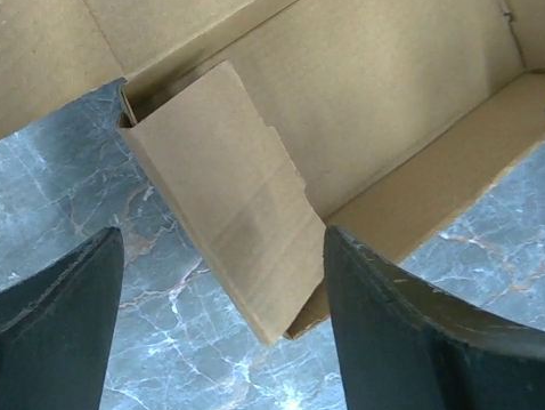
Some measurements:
> How far sideways must you move the gripper to be aligned with the box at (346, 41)? A rough figure will do. Write numbers in words.
right: five centimetres
> What's the depth of the box in this frame? A rough figure will do. Write numbers in words.
twenty-one centimetres
